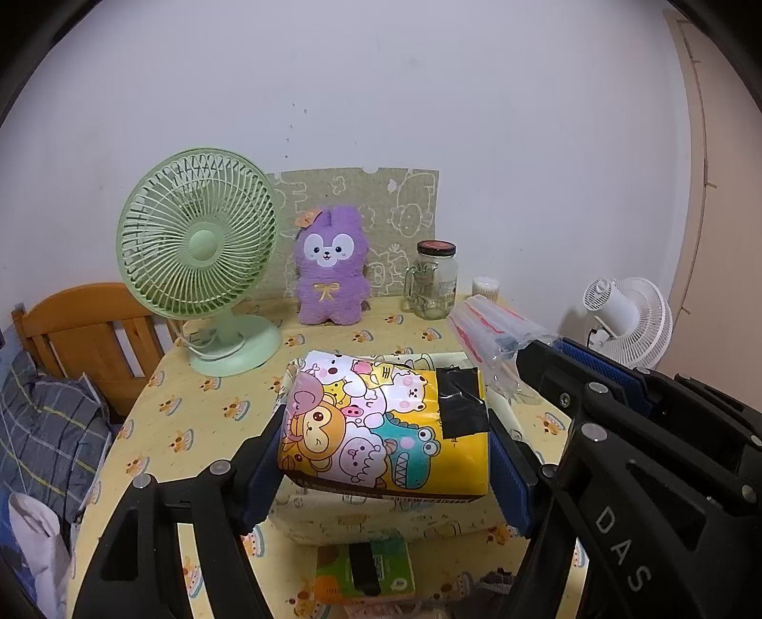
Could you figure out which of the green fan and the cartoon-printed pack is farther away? The green fan
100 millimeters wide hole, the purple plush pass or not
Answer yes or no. No
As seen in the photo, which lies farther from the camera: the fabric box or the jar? The jar
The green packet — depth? ~162 millimeters
